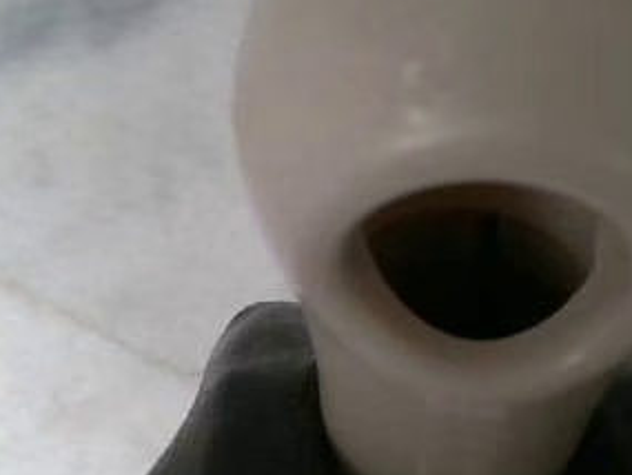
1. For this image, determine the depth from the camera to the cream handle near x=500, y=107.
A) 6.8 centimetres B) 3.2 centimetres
A
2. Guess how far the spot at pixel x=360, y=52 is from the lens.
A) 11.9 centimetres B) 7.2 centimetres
B
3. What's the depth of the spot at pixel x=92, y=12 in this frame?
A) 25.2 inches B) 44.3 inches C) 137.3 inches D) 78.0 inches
A
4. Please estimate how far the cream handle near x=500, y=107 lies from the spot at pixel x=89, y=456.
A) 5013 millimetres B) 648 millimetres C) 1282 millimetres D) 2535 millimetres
B
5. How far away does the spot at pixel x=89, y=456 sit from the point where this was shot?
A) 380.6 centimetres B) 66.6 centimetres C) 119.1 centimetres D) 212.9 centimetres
B
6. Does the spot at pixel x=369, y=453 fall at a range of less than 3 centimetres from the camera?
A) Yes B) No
B
